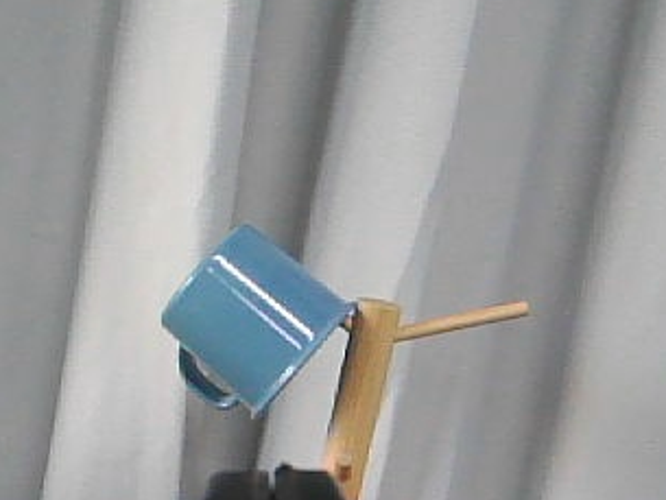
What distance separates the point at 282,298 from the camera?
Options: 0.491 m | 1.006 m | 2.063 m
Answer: 0.491 m
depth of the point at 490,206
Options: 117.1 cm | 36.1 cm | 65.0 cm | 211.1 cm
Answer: 65.0 cm
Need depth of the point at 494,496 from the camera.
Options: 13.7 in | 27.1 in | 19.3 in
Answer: 27.1 in
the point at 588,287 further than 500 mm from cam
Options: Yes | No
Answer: Yes
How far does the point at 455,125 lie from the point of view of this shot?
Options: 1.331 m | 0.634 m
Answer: 0.634 m
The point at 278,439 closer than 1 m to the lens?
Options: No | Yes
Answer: Yes
